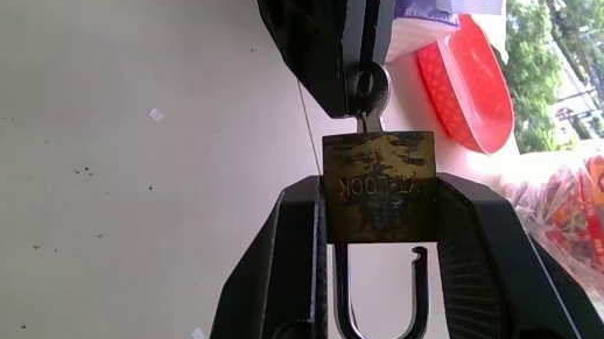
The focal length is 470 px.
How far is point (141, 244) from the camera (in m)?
0.17
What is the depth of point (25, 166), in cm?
14.7
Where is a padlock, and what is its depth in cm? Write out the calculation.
Location: (379, 175)
Endpoints: (326, 188), (435, 186)
Size in the image = sqrt((435 - 326)**2 + (188 - 186)**2) = 109 px
Actual size ~ 2.2 cm
Distance from the camera = focal length * actual size / size in the image = 470 * 2.2 / 109 = 9.5 cm
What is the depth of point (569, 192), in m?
0.37
